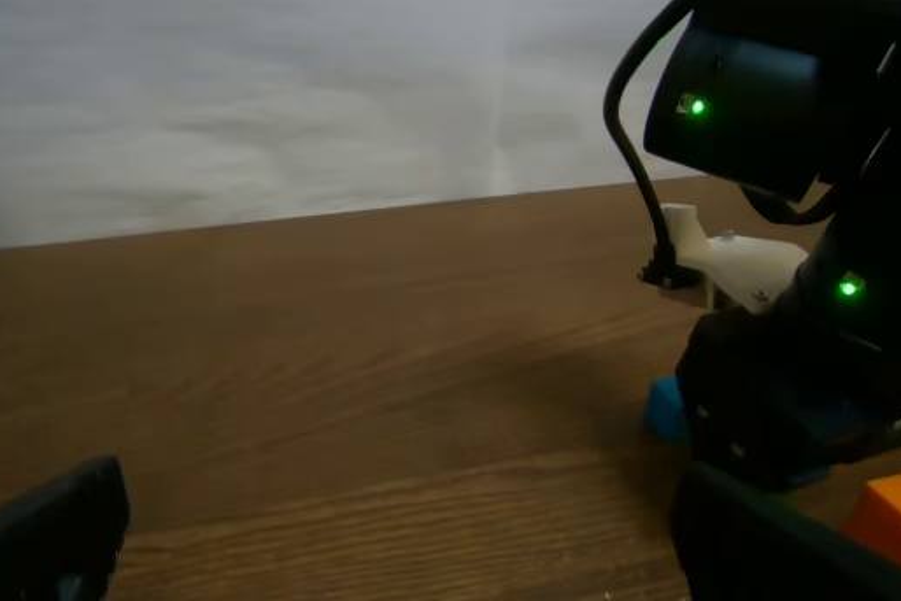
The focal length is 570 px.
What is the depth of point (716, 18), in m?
0.187
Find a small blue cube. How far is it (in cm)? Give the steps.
Position in the image: (668, 423)
Endpoints: (655, 379), (671, 440)
Apparent span = √((671 − 655)² + (440 − 379)²) = 63 px
Real span ≈ 3.6 cm
Distance from the camera = focal length × real span / apparent span = 570 × 3.6 / 63 = 32.6 cm
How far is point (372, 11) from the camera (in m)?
0.551
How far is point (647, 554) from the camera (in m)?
0.272
